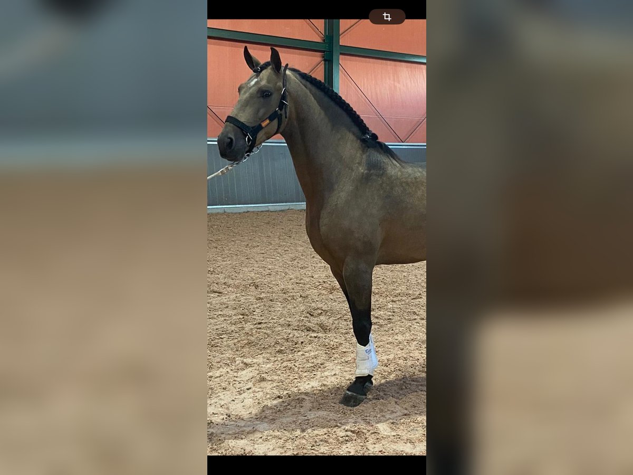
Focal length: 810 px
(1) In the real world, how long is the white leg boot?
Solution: My estimate is 0.26 m.
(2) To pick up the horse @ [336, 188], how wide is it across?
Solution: 0.59 m or so.
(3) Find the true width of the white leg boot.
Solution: Close to 0.13 m.
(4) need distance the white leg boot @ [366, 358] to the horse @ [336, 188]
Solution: About 1.05 m.
